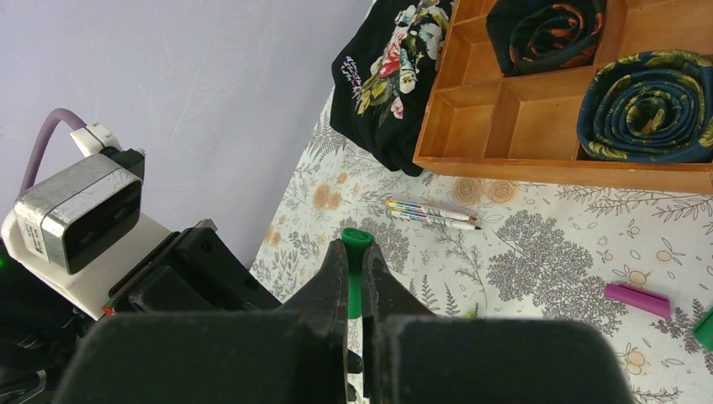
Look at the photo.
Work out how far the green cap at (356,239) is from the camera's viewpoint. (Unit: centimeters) 13.9 centimeters
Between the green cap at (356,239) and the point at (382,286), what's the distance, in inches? 1.8 inches
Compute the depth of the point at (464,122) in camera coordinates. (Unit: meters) 0.439 meters
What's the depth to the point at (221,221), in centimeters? 71.9 centimeters
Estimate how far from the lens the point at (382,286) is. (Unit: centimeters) 9.5 centimeters
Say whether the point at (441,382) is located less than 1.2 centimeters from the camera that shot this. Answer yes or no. no
